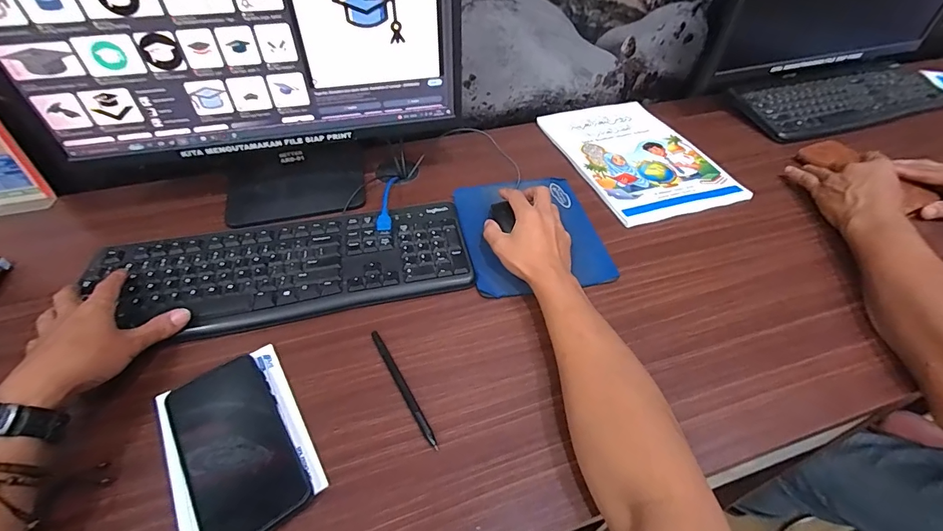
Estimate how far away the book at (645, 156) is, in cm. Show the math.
Edge pixels: (537, 118), (753, 194)
True span across the view ~ 37.3 cm
Apparent span = sqrt((753 - 537)**2 + (194 - 118)**2) = 229 px
Focal length ~ 420 px
Distance = focal length * true span / apparent span = 420 * 37.3 / 229 = 68.4 cm
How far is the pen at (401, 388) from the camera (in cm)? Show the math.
Edge pixels: (372, 331), (436, 448)
True span across the view ~ 13.0 cm
Apparent span = sqrt((436 - 372)**2 + (448 - 331)**2) = 133 px
Distance = focal length * true span / apparent span = 420 * 13.0 / 133 = 41.1 cm
